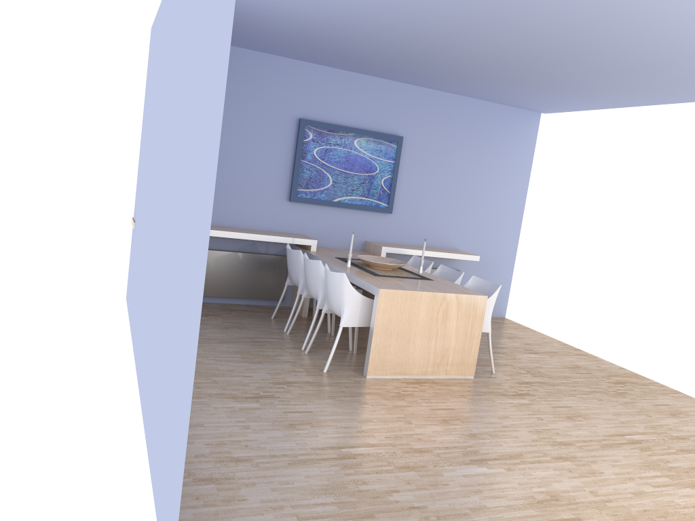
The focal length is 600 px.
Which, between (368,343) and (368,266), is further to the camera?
(368,266)

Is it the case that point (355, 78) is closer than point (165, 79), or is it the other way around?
point (165, 79)

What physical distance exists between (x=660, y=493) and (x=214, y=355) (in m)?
3.18

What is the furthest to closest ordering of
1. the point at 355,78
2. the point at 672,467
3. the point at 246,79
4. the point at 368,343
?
the point at 355,78 → the point at 246,79 → the point at 368,343 → the point at 672,467

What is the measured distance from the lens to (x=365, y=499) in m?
2.90

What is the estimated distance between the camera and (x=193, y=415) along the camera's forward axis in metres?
3.58

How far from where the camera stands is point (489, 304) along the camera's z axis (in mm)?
5226

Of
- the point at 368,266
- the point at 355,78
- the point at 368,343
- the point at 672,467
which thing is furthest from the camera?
the point at 355,78

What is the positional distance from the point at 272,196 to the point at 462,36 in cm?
280

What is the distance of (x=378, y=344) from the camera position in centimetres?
470

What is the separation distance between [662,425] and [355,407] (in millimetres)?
2397

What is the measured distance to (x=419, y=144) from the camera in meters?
7.13

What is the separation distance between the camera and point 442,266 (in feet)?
20.2

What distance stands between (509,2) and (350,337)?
3017 mm

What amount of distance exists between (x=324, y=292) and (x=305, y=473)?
2338 millimetres

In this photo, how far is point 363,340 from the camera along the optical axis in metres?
5.85

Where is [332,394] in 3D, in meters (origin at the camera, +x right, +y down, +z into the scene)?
(-0.10, 0.95, 4.25)

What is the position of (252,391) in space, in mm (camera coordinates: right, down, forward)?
(-648, 892, 4088)

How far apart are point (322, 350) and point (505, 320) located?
11.2 feet

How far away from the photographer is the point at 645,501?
328 centimetres

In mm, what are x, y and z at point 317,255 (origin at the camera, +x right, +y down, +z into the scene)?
(-306, -52, 6090)

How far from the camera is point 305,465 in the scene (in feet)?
10.4

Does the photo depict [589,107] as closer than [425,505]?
No
